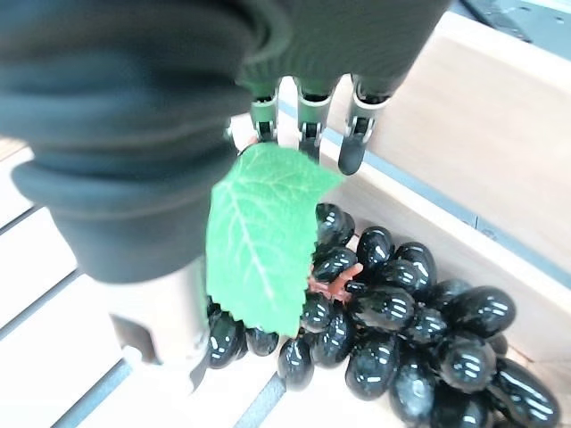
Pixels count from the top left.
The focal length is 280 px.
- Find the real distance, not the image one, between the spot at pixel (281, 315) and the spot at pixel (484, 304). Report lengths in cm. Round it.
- 8 cm
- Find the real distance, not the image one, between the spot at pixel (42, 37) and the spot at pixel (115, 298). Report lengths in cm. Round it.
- 5 cm
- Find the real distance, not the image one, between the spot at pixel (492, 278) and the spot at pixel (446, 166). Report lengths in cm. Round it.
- 6 cm
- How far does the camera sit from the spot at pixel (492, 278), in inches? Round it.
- 5 in
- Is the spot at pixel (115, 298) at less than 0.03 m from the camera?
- no
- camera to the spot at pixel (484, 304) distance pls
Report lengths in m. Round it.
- 0.11 m
